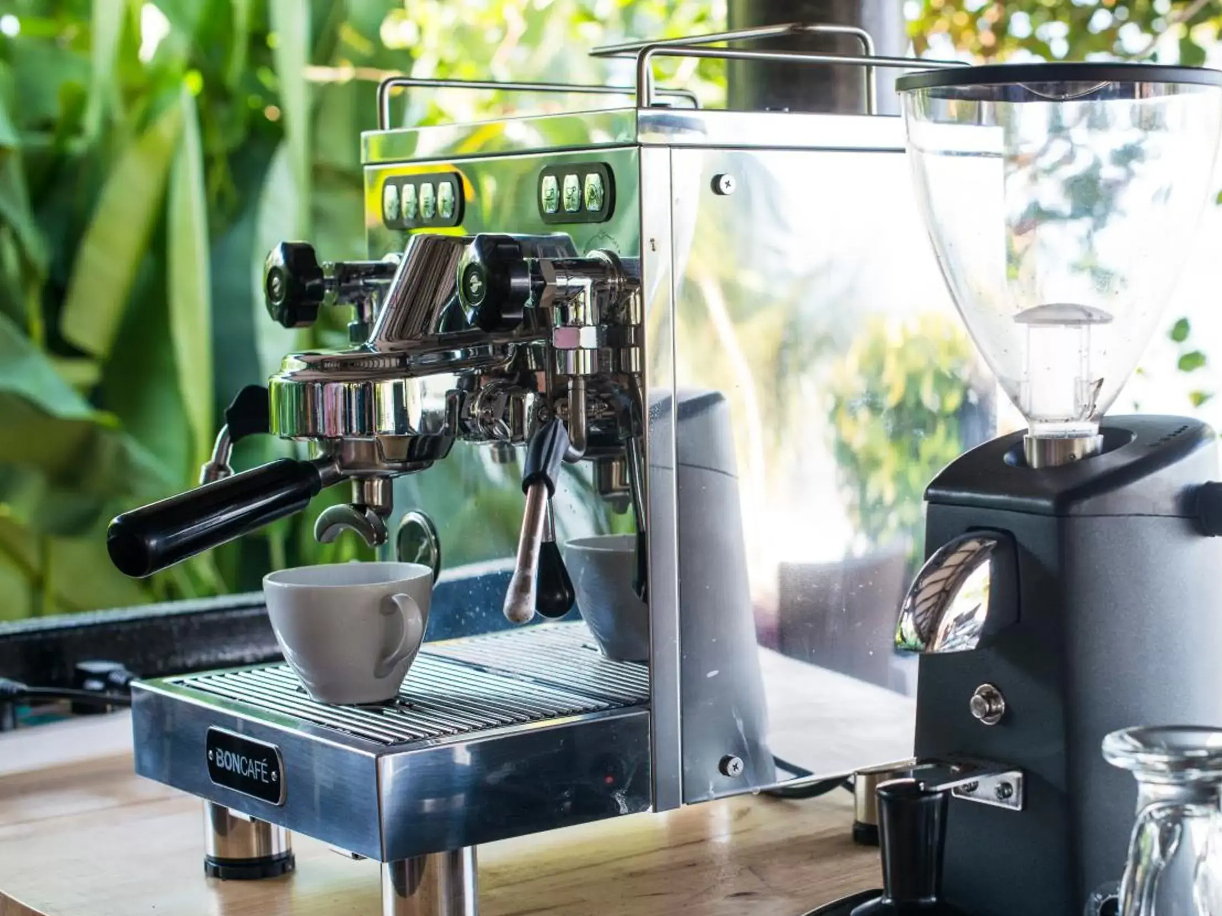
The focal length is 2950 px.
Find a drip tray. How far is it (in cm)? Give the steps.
Pixel: (416, 747)
Edges: (133, 752), (644, 737)
Size in the image = √((644 − 133)² + (752 − 737)²) = 511 px
Real size ≈ 31.8 cm
Depth = focal length × real size / size in the image = 2950 × 31.8 / 511 = 183.6 cm
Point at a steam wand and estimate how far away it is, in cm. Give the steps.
Pixel: (540, 533)
Edges: (532, 618), (547, 422)
Size in the image = √((547 − 532)² + (618 − 422)²) = 197 px
Real size ≈ 12.3 cm
Depth = focal length × real size / size in the image = 2950 × 12.3 / 197 = 184.2 cm
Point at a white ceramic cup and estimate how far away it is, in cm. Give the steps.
Pixel: (350, 626)
Edges: (270, 625), (424, 626)
Size in the image = √((424 − 270)² + (626 − 625)²) = 154 px
Real size ≈ 9.7 cm
Depth = focal length × real size / size in the image = 2950 × 9.7 / 154 = 185.8 cm
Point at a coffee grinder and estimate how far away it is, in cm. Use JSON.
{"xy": [1040, 546], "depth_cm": 167.9}
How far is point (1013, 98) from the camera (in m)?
1.678
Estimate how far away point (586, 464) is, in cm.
188.5
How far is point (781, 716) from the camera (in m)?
1.934
